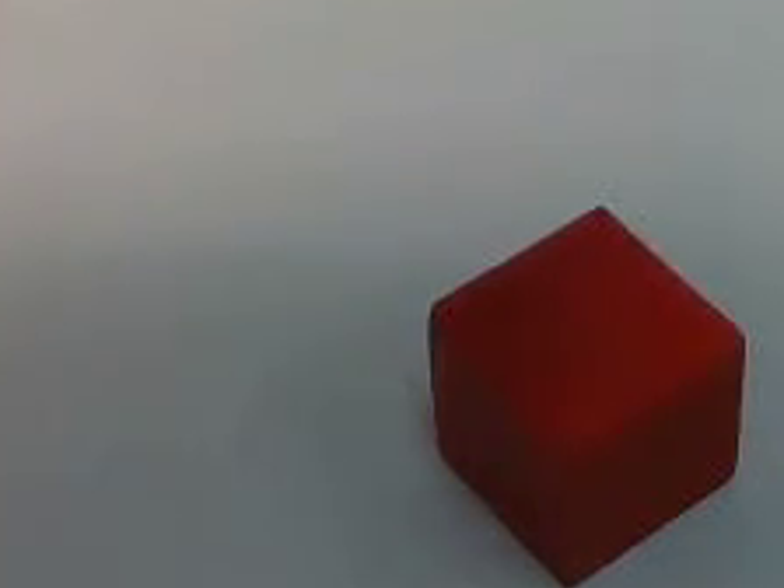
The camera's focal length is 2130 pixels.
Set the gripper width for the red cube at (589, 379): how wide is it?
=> 69 mm
